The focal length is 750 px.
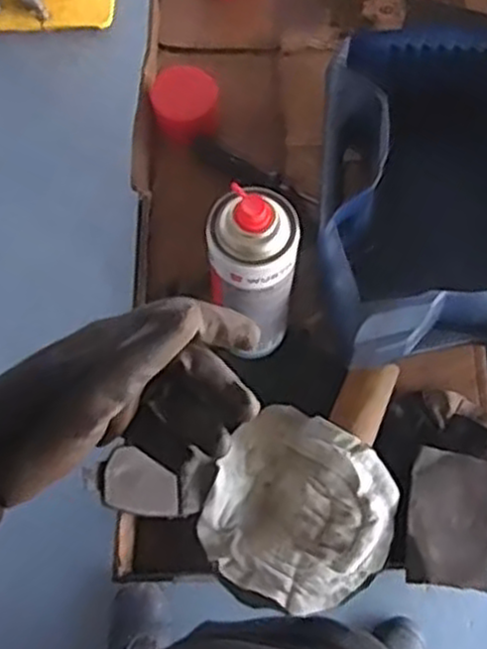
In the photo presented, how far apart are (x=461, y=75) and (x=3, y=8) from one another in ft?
4.821

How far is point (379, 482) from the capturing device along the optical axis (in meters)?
0.620

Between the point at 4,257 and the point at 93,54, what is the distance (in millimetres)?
552

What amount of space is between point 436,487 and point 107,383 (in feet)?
1.234

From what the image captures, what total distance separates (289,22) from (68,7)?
1.227m

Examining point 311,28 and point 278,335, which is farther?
point 311,28

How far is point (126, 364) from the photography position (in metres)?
0.337

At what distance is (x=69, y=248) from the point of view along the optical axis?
5.753ft

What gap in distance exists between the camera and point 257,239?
519mm

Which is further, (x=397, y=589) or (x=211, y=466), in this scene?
(x=397, y=589)

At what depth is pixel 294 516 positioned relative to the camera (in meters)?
0.630

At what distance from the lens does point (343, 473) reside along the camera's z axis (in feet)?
2.040

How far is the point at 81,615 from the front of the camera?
1373 mm

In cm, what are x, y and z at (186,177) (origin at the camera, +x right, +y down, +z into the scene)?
(-5.5, -14.7, 74.7)

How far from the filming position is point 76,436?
337mm

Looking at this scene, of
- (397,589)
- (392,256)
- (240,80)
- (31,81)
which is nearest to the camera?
(392,256)

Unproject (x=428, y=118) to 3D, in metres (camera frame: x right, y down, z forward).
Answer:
(0.179, -0.199, 0.700)

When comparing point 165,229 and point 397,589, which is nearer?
point 165,229

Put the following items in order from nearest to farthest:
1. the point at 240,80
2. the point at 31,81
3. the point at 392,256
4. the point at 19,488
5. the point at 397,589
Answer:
1. the point at 19,488
2. the point at 392,256
3. the point at 240,80
4. the point at 397,589
5. the point at 31,81

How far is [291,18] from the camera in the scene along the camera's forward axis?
0.822m

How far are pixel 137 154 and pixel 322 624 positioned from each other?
45.7 centimetres

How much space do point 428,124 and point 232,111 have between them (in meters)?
0.212

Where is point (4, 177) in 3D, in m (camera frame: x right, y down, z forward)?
(-0.529, -0.333, 1.731)
